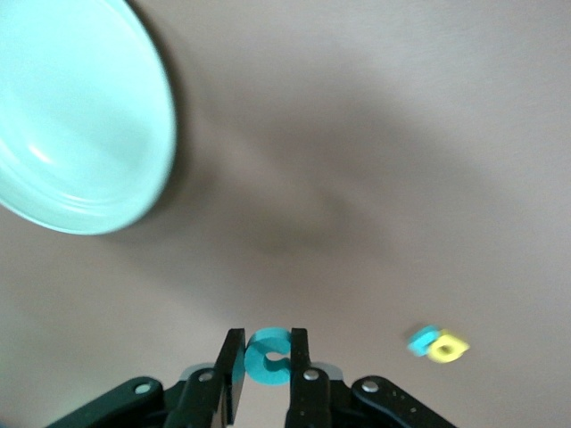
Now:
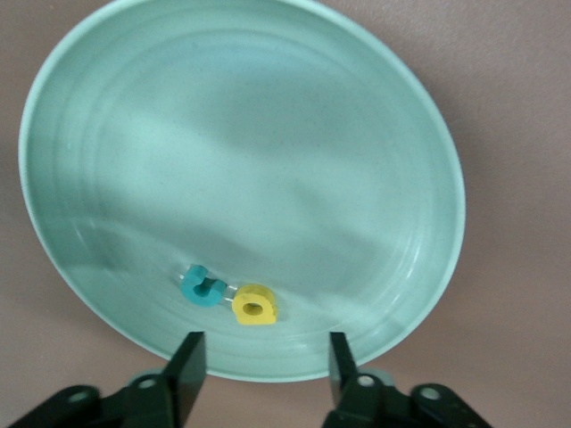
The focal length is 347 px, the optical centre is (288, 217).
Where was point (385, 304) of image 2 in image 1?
[146, 184]
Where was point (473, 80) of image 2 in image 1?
[194, 36]
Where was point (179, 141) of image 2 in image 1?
[23, 41]
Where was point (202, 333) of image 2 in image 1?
on the gripper
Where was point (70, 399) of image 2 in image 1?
on the gripper
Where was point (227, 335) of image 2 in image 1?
[51, 198]
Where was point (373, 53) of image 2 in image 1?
out of view
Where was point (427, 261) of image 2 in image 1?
[164, 151]
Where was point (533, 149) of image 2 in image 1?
[234, 89]
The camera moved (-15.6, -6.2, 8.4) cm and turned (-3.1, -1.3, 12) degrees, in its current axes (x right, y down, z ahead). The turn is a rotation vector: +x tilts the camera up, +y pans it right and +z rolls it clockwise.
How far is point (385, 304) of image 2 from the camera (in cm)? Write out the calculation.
In image 1: (146, 184)
Lens distortion: small
Without the rotation = (146, 184) rotated by (3.1, 1.3, -12) degrees = (149, 195)
Disparity in x = 149 - 385 = -236 px
Pixels from centre = 149 - 288 = -139 px
Depth = (focal length × move right - pixels from centre × move ahead) / disparity = (347 × (-15.6) - (-139) × 8.4) / (-236) = (-5413.2 - (-1167.6)) / (-236) = -4245.6 / (-236) = 18.0 cm
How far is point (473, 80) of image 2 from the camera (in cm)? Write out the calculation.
In image 1: (194, 36)
Lens distortion: small
Without the rotation = (194, 36) rotated by (3.1, 1.3, -12) degrees = (162, 36)
Disparity in x = 162 - 473 = -311 px
Pixels from centre = 162 - 288 = -126 px
Depth = (focal length × move right - pixels from centre × move ahead) / disparity = (347 × (-15.6) - (-126) × 8.4) / (-311) = (-5413.2 - (-1058.4)) / (-311) = -4354.8 / (-311) = 14.0 cm
